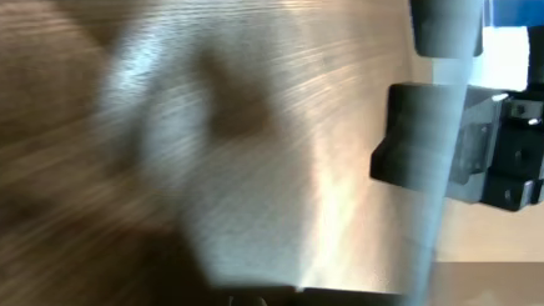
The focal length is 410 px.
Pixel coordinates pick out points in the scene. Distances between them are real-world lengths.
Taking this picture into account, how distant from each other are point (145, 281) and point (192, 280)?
3.1cm

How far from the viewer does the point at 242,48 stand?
0.814 feet

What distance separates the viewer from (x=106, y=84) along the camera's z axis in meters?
0.154

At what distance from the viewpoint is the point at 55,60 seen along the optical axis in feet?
0.444

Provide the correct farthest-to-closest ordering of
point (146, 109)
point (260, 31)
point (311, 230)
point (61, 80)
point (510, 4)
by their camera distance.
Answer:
point (311, 230), point (260, 31), point (510, 4), point (146, 109), point (61, 80)

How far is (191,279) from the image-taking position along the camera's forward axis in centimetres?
18.8

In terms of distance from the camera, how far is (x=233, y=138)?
0.758 feet

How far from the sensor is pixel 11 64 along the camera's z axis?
12.1cm

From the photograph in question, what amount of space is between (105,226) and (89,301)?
0.089 ft

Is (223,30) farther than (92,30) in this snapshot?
Yes

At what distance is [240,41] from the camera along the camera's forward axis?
0.811ft

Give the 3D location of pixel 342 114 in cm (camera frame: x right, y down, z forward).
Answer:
(6.9, -3.8, 41.0)

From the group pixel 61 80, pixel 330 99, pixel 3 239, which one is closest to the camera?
pixel 3 239

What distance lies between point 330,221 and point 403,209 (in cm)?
33.0

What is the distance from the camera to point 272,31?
28.7 centimetres

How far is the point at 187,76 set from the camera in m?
0.199

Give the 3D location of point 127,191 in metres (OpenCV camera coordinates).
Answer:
(-0.058, 0.016, 0.159)

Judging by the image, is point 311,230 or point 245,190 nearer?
point 245,190

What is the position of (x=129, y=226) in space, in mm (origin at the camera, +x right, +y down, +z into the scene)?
(-57, 30, 158)

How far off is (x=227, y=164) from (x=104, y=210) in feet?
0.285

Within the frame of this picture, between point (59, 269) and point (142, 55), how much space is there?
93mm

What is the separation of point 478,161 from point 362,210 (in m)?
0.217
